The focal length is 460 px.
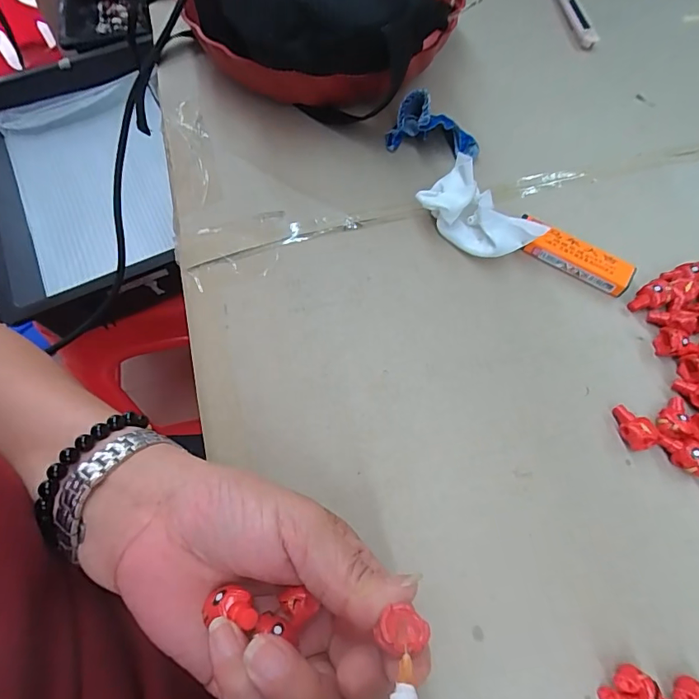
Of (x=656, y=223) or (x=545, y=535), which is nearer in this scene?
(x=545, y=535)

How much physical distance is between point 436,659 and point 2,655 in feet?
0.575

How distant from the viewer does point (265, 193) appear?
345 mm

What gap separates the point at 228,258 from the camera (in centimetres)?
32.3

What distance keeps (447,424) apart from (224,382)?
0.136 m

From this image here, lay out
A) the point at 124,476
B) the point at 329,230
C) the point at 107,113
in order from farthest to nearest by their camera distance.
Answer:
the point at 107,113 → the point at 329,230 → the point at 124,476

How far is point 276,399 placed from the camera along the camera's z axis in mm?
274

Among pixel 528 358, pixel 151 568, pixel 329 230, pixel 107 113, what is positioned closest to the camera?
pixel 151 568

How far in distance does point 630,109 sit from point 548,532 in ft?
1.185

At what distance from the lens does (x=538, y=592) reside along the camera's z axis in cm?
22.8

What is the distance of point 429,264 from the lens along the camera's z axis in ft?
1.031

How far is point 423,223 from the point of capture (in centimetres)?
32.8

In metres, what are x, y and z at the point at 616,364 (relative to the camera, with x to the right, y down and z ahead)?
(0.162, 0.009, 0.279)

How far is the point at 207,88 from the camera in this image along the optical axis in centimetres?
40.6

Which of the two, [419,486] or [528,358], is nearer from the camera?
[419,486]

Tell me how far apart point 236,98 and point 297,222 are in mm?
156

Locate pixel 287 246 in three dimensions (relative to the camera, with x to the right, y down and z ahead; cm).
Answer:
(-4.4, -7.3, 32.4)

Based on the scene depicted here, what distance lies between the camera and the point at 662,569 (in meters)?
0.232

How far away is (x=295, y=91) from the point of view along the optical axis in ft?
1.187

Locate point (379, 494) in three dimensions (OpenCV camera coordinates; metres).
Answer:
(0.016, 0.079, 0.249)

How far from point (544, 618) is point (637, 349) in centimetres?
16.7

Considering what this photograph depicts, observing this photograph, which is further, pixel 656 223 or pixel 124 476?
pixel 656 223

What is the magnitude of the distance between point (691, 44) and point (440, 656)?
567 mm
